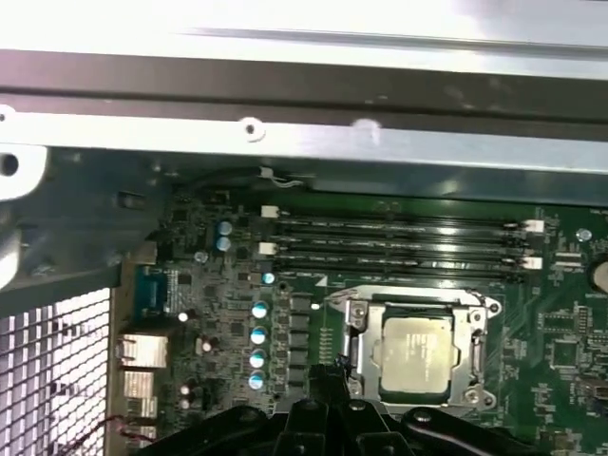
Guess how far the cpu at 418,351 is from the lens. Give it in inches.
About 8.6 in.
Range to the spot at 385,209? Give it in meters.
0.224 m from the camera.
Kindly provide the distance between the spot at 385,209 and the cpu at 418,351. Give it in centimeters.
Close to 8.5 cm.
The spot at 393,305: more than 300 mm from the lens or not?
No
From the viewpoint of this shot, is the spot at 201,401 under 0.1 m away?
No
